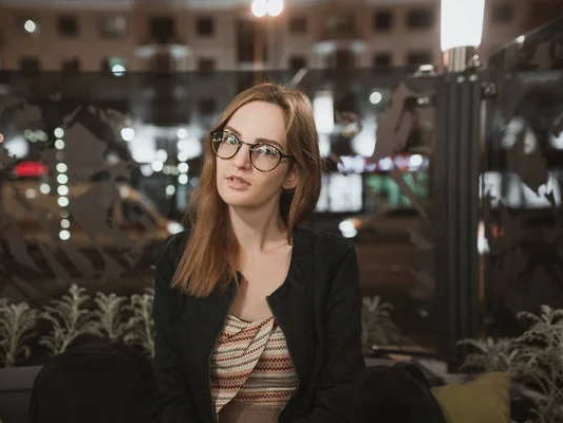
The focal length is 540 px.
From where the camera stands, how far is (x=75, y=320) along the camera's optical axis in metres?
2.79

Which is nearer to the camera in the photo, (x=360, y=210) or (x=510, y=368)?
(x=510, y=368)

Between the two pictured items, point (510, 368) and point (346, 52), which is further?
point (346, 52)

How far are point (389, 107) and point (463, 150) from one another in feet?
1.52

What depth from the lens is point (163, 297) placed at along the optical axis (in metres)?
1.61

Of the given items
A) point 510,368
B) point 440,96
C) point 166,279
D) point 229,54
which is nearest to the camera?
point 166,279

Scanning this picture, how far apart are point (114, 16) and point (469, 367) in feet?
83.5

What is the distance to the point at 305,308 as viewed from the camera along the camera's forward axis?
61.8 inches

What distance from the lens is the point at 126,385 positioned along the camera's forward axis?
6.61 ft

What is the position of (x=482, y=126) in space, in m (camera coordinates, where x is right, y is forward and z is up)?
(1.08, 2.90, 0.46)

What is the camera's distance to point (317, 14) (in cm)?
2514

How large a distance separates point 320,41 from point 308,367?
2475 cm

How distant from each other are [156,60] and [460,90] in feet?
73.2

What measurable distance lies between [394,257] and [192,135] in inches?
62.9

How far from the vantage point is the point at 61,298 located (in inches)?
115

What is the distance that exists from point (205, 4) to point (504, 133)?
77.2 ft

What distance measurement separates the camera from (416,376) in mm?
2065

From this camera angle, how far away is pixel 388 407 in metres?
1.90

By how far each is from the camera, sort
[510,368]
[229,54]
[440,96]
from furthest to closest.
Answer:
[229,54] → [440,96] → [510,368]

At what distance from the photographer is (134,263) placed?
2.99 metres

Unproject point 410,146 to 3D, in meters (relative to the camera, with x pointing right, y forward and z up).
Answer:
(0.72, 2.98, 0.36)

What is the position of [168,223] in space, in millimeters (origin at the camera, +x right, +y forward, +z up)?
(-854, 4031, -92)

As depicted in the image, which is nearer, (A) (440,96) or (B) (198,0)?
(A) (440,96)
